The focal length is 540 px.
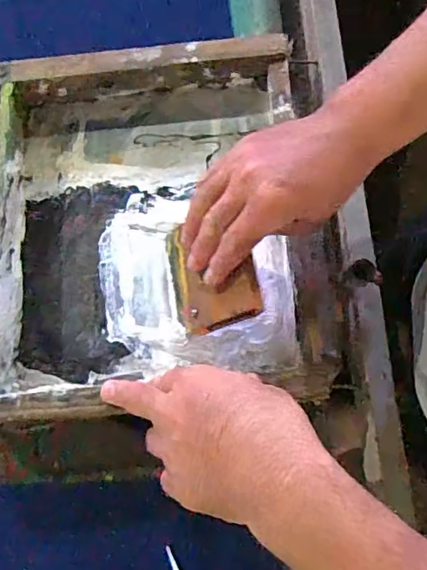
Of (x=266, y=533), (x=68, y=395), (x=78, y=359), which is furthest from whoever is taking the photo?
(x=78, y=359)

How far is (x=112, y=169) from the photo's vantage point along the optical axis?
21.08 inches

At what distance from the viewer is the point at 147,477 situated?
47.3cm

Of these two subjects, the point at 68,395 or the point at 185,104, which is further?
the point at 185,104

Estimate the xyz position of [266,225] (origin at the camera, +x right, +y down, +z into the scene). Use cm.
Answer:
(3.9, -4.4, 39.3)

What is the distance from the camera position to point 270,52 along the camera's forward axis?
1.670 ft

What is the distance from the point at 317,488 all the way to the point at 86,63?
430 mm

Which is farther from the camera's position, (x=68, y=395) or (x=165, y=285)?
(x=165, y=285)

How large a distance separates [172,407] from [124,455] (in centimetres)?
13.6

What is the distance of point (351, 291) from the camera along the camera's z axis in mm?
503

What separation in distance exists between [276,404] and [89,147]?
33.7cm

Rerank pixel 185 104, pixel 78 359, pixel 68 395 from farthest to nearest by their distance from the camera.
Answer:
1. pixel 185 104
2. pixel 78 359
3. pixel 68 395

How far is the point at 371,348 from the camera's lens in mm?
504

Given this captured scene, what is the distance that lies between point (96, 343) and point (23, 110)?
25.2 centimetres

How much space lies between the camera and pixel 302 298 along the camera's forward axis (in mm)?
479

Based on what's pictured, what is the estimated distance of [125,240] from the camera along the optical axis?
0.520m

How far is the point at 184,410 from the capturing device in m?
0.357

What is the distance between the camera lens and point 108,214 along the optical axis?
1.726 feet

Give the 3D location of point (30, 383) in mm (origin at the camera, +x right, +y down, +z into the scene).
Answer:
(-167, 89, 488)

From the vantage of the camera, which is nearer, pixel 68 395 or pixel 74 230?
pixel 68 395

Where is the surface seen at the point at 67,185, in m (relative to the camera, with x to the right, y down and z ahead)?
(-0.147, -0.101, 0.532)

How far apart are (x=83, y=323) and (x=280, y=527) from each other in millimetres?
272

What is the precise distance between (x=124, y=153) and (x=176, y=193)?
0.070 m
